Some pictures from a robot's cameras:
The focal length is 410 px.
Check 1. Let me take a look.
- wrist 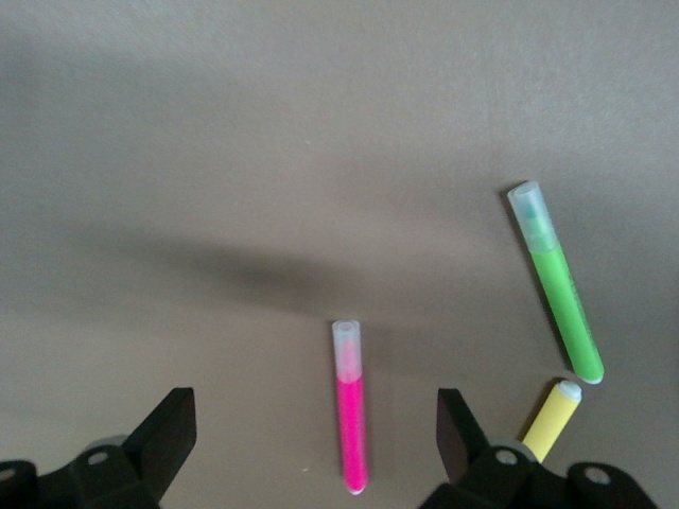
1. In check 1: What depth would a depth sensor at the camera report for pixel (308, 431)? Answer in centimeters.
27.6 cm.
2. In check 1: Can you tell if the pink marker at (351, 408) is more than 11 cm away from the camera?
Yes.
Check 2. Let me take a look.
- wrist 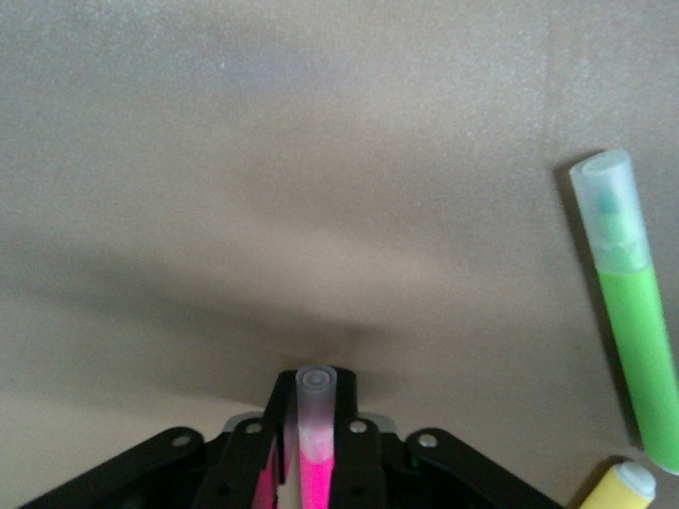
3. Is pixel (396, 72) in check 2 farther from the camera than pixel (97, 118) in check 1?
No.
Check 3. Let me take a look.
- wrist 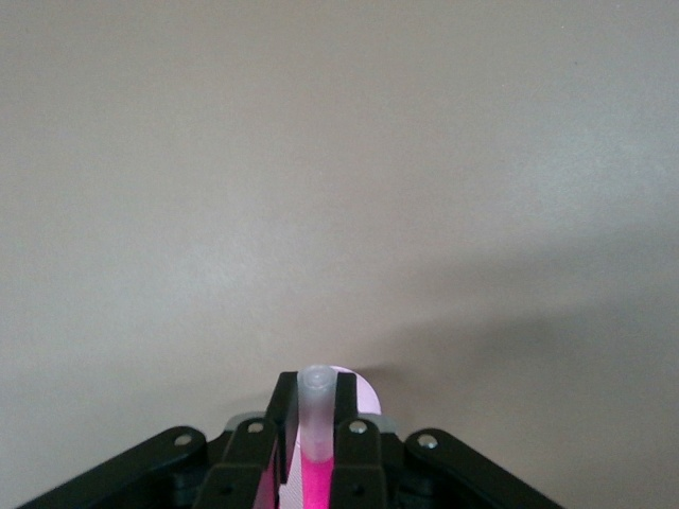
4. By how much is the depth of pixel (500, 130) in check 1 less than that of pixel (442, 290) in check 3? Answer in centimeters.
14.9 cm.
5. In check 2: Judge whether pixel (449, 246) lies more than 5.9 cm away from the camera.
Yes.
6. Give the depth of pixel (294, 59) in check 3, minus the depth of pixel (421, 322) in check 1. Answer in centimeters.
12.0 cm.
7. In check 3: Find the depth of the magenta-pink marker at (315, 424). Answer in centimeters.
15.1 cm.
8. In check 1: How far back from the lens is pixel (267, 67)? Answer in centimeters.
19.2 cm.
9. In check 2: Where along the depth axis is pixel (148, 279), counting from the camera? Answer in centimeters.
14.2 cm.
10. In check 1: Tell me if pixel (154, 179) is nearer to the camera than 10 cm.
No.
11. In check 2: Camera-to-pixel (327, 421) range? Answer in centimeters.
14.7 cm.
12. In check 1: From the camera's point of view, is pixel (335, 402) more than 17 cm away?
Yes.
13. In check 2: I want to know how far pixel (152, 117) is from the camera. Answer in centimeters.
12.1 cm.
